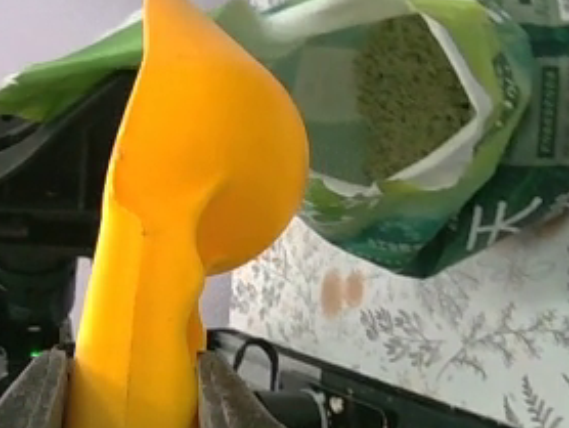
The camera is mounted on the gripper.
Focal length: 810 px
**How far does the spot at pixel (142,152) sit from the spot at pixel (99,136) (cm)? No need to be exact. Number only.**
21

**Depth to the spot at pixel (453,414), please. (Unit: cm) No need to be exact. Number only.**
51

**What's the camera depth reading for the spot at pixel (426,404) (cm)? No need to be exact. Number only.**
54

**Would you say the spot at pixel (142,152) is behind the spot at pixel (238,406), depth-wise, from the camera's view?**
yes

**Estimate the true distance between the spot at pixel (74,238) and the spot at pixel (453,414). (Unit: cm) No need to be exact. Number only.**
26

